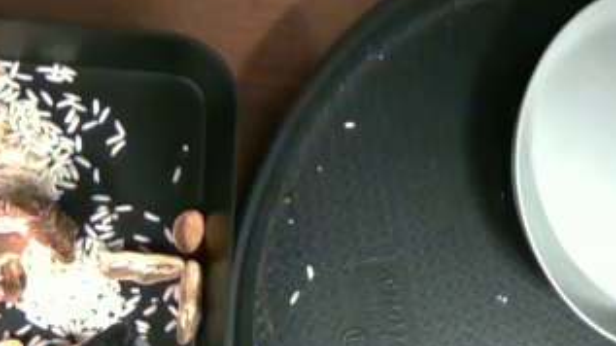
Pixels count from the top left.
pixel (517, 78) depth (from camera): 30.8 centimetres
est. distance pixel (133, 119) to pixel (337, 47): 9.2 centimetres
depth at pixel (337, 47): 27.7 centimetres
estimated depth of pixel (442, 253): 30.2 centimetres
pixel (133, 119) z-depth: 27.6 centimetres
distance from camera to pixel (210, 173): 27.4 centimetres
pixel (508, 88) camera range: 30.6 centimetres
